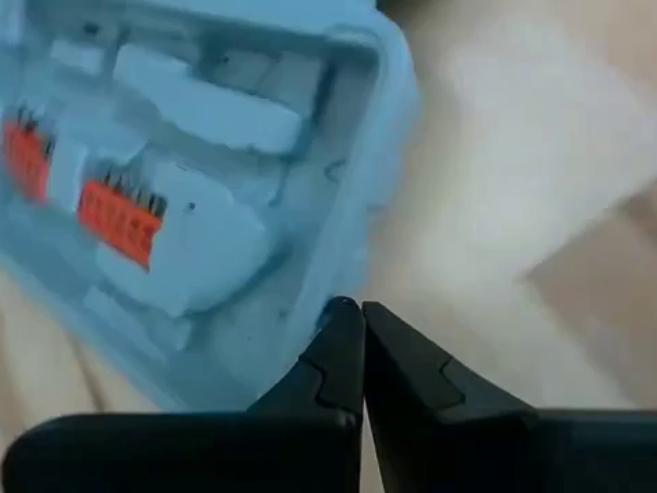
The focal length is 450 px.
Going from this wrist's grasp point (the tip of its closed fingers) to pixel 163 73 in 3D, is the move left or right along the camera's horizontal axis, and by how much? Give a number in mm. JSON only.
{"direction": "left", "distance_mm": 60}

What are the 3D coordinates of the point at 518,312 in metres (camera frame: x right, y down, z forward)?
(0.045, 0.016, 0.106)

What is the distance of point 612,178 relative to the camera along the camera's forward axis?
0.097 m

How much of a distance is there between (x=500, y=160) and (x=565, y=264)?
2.9 centimetres

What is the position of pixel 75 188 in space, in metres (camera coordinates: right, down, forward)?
(-0.092, -0.021, 0.159)

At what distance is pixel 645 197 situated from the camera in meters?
0.094

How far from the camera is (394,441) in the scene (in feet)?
0.244

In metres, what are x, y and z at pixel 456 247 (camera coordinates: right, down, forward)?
(0.033, 0.000, 0.114)

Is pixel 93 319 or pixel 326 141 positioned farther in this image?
pixel 93 319

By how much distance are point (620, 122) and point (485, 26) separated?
0.040m

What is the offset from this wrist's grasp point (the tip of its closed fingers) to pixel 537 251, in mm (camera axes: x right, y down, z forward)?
(40, -18, -5)

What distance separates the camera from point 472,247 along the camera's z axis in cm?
11.2

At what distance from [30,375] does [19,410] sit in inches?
0.90

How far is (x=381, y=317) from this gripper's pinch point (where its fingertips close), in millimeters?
16

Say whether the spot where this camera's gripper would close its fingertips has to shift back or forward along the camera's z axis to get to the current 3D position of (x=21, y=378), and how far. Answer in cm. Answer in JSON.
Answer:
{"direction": "forward", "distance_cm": 11.9}

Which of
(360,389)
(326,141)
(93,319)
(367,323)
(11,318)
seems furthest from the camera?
(11,318)

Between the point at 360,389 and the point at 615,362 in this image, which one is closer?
the point at 360,389

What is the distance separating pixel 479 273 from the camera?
11.1 cm

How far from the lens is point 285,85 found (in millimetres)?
121

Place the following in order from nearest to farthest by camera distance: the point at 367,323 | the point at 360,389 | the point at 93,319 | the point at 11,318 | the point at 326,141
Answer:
the point at 360,389, the point at 367,323, the point at 326,141, the point at 93,319, the point at 11,318

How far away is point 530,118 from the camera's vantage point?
105mm

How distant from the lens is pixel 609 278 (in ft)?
0.317

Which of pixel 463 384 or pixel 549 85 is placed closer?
pixel 463 384

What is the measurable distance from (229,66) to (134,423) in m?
0.118

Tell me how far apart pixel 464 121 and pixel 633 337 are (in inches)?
2.45

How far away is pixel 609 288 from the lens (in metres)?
0.097

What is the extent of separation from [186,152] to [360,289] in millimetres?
68
